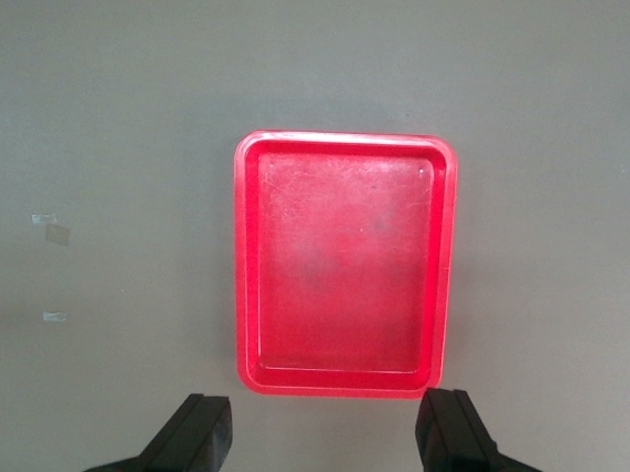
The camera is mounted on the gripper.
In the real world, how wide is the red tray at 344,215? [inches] Somewhere near 10.4 inches.
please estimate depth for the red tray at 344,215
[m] That's 0.544 metres.
